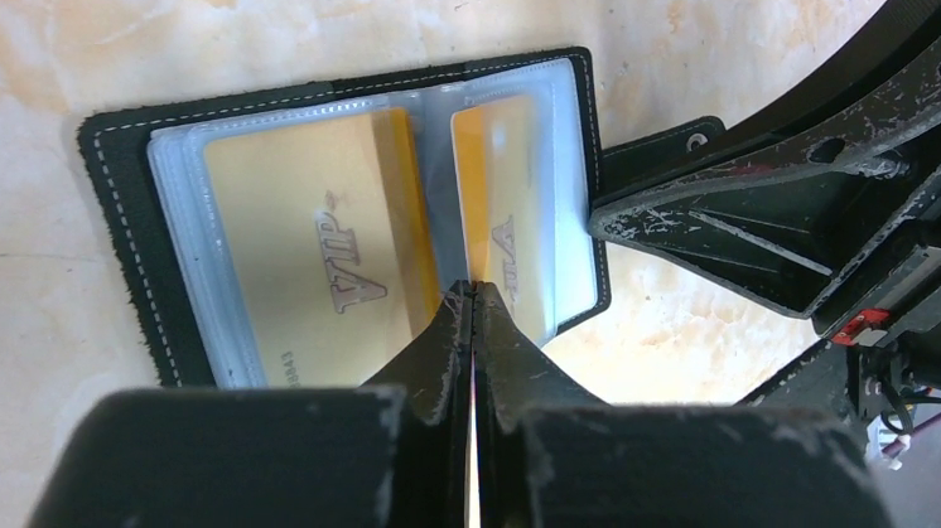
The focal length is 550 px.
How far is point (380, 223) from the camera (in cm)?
15.9
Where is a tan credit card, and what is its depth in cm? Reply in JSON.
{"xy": [314, 180], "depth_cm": 14.6}
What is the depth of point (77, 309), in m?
0.121
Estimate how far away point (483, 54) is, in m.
0.177
